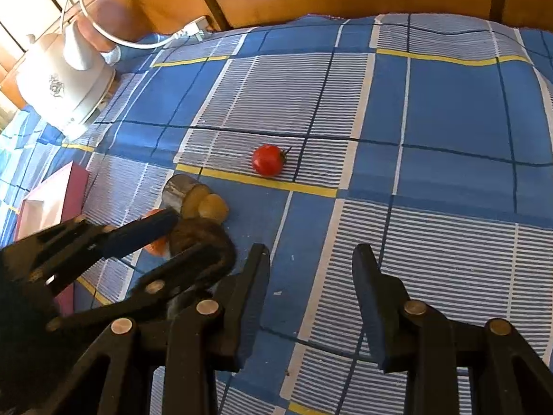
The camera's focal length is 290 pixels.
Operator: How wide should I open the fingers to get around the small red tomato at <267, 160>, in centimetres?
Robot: Something like 2.6cm.
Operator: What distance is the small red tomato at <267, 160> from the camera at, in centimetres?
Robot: About 22.5cm.
